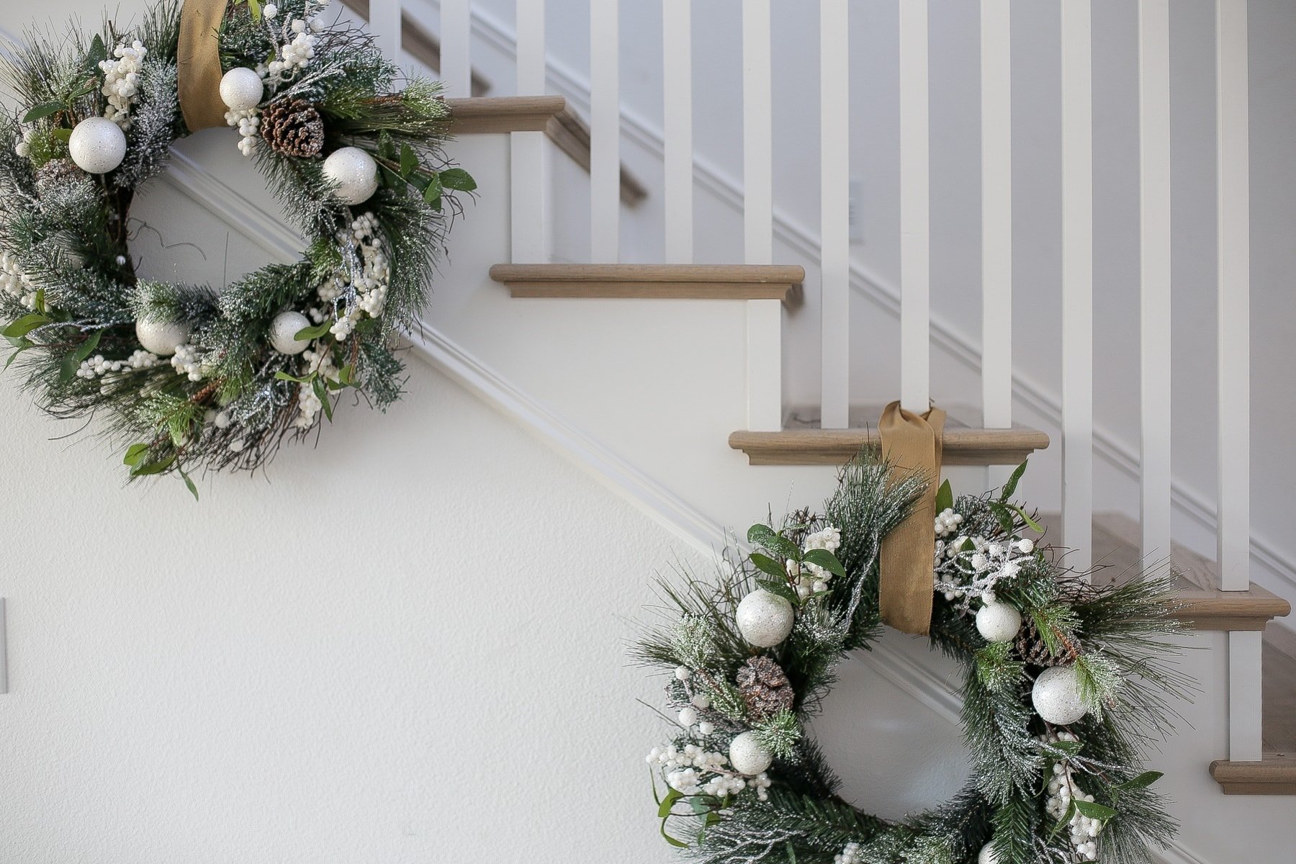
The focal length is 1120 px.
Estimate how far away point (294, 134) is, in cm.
117.4
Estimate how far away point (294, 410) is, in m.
1.225
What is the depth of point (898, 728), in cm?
125.1
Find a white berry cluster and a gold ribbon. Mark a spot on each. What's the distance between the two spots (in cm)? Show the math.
White berry cluster: pixel (358, 277), depth: about 118.0 cm
Gold ribbon: pixel (919, 526), depth: about 115.0 cm
Difference across the image: about 63.8 cm
Depth difference = 118.0 - 115.0 = 3.0 cm
Straight-line distance = sqrt(difference across the image^2 + depth difference^2) = sqrt(63.8^2 + 3.0^2) = 63.9 cm
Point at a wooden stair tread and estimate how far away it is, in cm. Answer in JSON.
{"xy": [651, 280], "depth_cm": 124.4}
